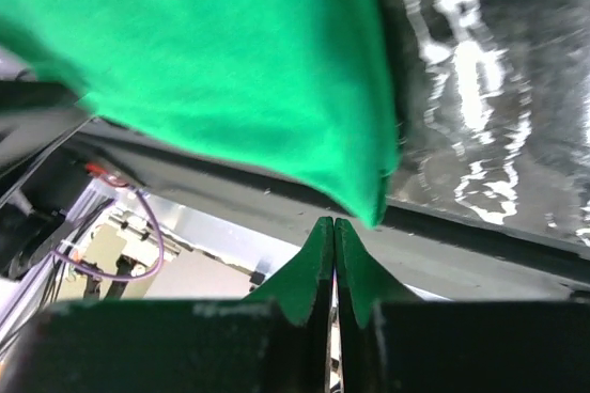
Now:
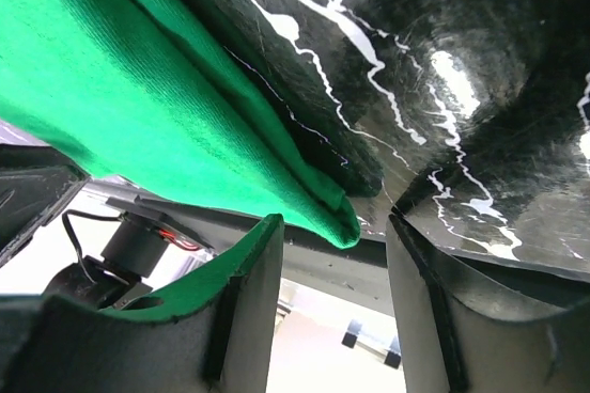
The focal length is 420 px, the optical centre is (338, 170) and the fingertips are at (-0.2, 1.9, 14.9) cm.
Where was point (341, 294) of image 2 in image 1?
[287, 237]
